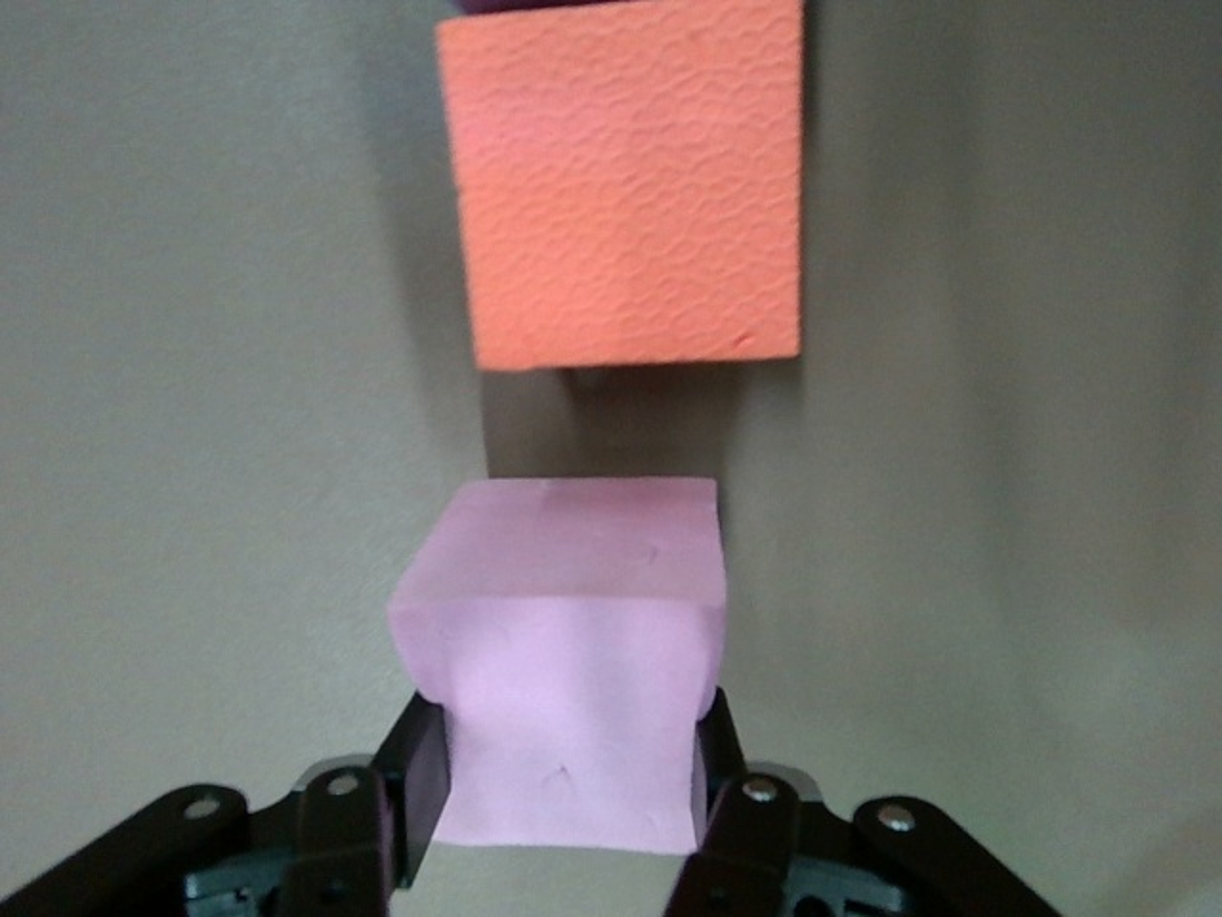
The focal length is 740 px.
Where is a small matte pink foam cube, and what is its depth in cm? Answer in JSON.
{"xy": [558, 610], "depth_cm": 13.2}
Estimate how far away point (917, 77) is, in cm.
18.2
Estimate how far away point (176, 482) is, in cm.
19.8
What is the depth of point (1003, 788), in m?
0.253
